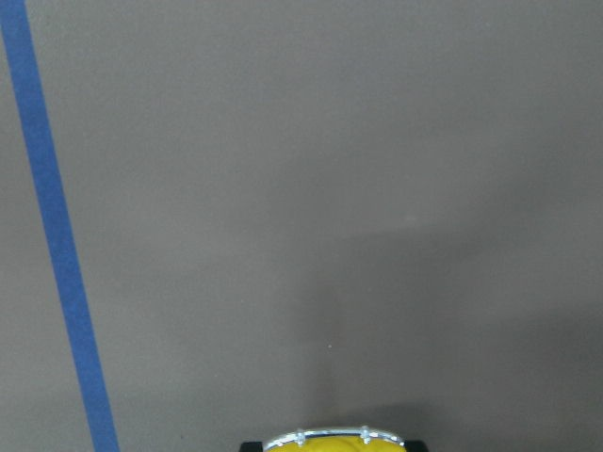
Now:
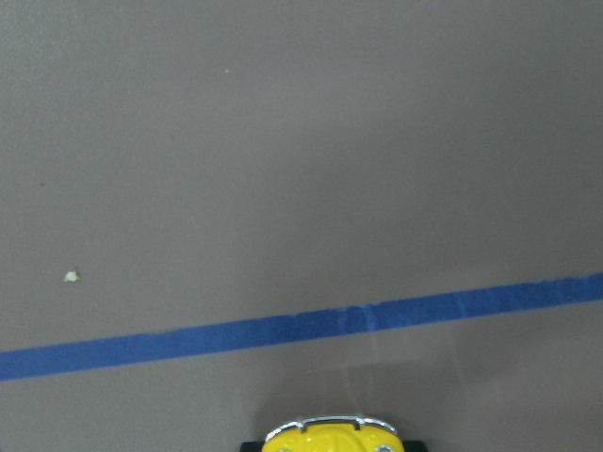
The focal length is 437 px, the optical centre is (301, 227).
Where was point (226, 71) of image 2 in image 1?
[327, 340]
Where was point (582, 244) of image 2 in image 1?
out of view
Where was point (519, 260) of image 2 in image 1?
out of view
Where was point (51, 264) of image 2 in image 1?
out of view
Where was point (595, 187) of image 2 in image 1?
out of view
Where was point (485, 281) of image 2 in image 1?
out of view
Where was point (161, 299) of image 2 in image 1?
out of view
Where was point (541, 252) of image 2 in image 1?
out of view
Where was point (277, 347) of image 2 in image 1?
out of view
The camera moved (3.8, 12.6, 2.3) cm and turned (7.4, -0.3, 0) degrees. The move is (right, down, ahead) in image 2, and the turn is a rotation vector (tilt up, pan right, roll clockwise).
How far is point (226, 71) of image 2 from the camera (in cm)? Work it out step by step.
Match in image 1: (327, 340)
Lens distortion: small
With the camera's turn undone = (327, 340) rotated by (-7.4, 0.3, 0) degrees = (330, 403)
Shift in y = 403 - 71 = 332 px
Pixels from centre = 403 - 227 = 176 px
Depth = (focal length * move down - pixels from centre * move ahead) / shift = (437 * 12.6 - 176 * 2.3) / 332 = (5506.2 - 404.8) / 332 = 5101.4 / 332 = 15.4 cm
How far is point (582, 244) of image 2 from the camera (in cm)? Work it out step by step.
Match in image 1: out of view, so can't triangulate
Depth by eye ≈ 16.1 cm
